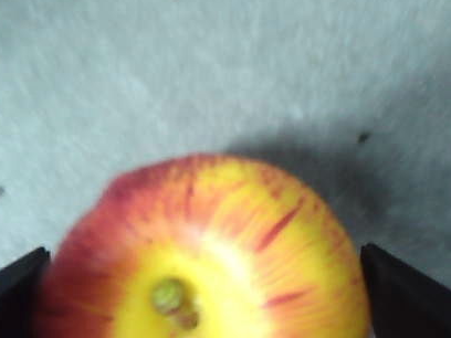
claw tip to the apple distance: 3.3 centimetres.
